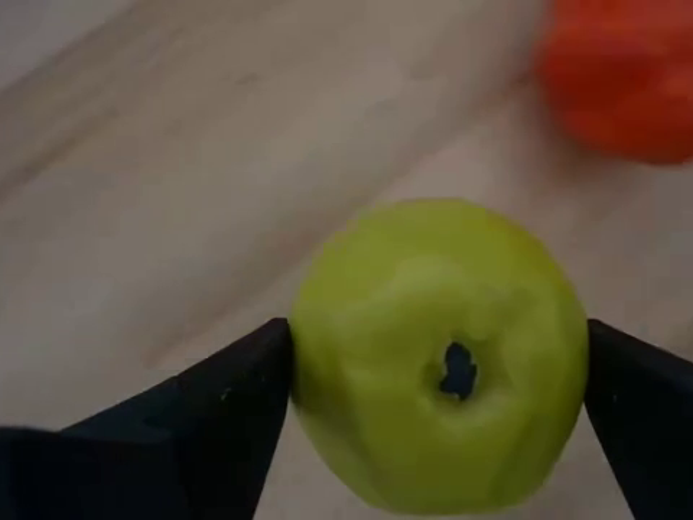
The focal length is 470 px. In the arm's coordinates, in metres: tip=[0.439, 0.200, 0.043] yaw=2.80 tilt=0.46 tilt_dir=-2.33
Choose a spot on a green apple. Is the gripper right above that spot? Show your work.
Green apple: pixel (435, 354)
Going straight down, the gripper lands at: (439, 345)
Error right in the picture ≈ -0.008 m
Error up in the picture ≈ 0.000 m
Picture right, in the arm's axes = (cos(yaw), sin(yaw)) = (cos(2.80), sin(2.80)) = (-0.942, 0.335)
Picture up, in the arm's axes = (-sin(yaw), cos(yaw)) = (-0.335, -0.942)
Move = error right × picture right + error up × picture up = -0.008 × (-0.942, 0.335) + 0.000 × (-0.335, -0.942) = (0.008, -0.003) m
Goal = tip + move = (0.439, 0.200) + (0.008, -0.003) = (0.447, 0.197) m
Distance to move = √(0.008² + (-0.003)²) = 0.009 m
Lined up (within 0.02 m)? 0.009 < 0.02, so yes
